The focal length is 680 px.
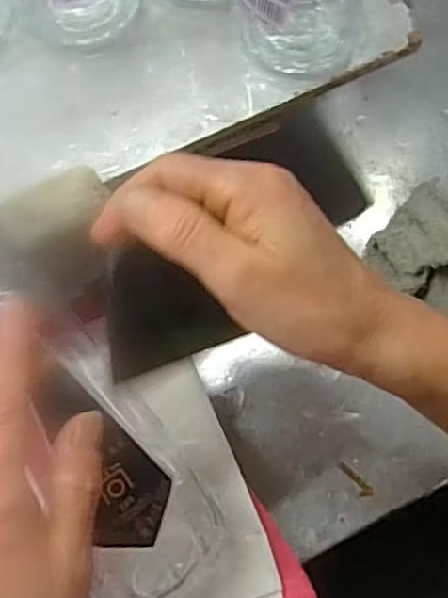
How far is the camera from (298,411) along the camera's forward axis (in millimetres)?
417

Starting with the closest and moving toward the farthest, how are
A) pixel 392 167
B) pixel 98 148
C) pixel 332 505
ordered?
pixel 98 148 → pixel 332 505 → pixel 392 167

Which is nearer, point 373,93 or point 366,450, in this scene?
point 366,450

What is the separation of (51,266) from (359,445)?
0.215 metres

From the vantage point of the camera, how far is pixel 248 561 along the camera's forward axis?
0.341 metres

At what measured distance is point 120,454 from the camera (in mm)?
289

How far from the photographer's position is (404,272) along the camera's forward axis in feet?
1.376

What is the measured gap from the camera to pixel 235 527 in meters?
0.346

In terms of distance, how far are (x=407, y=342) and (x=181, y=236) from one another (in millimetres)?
93

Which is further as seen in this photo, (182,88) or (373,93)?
(373,93)

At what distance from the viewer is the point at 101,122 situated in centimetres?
34.3

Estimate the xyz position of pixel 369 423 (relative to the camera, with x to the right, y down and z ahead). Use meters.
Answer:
(0.085, 0.070, 0.410)

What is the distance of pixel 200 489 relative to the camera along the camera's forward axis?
1.148 feet

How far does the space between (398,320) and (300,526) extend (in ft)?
0.599

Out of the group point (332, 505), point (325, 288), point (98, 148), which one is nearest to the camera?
point (325, 288)

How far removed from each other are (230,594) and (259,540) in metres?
0.026

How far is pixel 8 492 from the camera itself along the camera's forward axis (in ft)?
0.826

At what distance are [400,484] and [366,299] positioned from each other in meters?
0.181

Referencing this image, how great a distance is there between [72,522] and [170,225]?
0.370 feet

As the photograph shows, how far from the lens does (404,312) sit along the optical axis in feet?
0.842

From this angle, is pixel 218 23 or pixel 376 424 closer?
pixel 218 23

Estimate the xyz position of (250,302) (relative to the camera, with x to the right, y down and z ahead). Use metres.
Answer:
(0.010, 0.000, 0.254)

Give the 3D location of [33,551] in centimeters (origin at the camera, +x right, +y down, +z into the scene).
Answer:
(-6.5, 8.5, 25.2)
